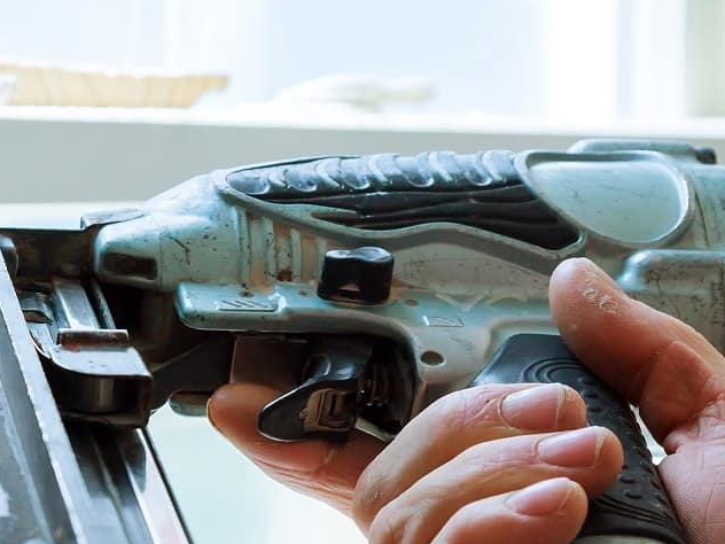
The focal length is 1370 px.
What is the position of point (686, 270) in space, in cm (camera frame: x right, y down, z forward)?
(15, 0, 63)

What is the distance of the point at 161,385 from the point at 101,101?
30 centimetres

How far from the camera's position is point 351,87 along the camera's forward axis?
964 mm

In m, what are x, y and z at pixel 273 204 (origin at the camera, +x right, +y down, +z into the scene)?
(-0.04, -0.03, 0.58)

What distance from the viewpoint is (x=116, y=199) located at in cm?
78

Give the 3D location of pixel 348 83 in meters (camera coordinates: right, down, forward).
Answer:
(-0.01, -0.13, 0.96)

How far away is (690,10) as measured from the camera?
1.24 metres

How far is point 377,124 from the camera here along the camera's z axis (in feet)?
2.98

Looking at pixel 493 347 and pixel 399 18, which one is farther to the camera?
pixel 399 18

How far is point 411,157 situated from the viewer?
623 millimetres

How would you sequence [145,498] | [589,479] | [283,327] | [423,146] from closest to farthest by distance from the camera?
[145,498] < [589,479] < [283,327] < [423,146]

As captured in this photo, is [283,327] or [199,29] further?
[199,29]

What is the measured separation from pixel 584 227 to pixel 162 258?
194mm

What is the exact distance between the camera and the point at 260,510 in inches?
39.1

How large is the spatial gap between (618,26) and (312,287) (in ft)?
2.38

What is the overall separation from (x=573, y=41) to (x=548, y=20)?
37 mm

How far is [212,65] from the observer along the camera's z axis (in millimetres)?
971

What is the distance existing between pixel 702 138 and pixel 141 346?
2.05 ft

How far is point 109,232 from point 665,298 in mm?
249

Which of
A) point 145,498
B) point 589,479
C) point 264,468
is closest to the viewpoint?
point 145,498

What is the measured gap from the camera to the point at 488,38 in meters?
1.14

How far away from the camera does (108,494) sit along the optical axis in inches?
14.8

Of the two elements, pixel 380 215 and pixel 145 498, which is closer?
pixel 145 498
